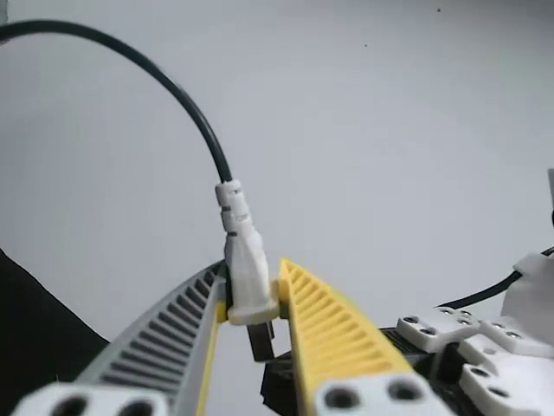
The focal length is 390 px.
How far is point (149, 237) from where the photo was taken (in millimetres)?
953

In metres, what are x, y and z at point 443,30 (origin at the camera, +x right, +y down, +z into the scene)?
(0.487, -0.477, 1.097)

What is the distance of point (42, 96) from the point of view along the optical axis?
3.690 feet

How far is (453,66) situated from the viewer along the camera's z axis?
1.072 meters

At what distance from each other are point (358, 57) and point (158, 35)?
0.570m

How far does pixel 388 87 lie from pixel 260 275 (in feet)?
3.464

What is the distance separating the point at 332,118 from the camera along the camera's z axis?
3.425ft

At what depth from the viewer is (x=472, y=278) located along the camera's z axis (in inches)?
36.51

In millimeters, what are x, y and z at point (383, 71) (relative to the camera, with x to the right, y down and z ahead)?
(317, -359, 1079)

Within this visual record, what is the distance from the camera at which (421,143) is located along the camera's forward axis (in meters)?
1.015

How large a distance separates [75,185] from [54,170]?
8.0cm

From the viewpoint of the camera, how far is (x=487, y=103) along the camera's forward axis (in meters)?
1.041

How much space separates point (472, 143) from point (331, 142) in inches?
14.08

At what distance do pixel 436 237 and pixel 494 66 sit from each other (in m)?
0.506

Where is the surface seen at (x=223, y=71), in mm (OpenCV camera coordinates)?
(-123, -365, 1095)

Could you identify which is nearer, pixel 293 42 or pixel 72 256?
pixel 72 256

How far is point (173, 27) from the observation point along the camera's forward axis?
3.738 ft

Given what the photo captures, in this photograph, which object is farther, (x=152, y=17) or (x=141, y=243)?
(x=152, y=17)

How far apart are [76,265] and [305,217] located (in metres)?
0.559

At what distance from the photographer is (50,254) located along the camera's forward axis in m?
0.951
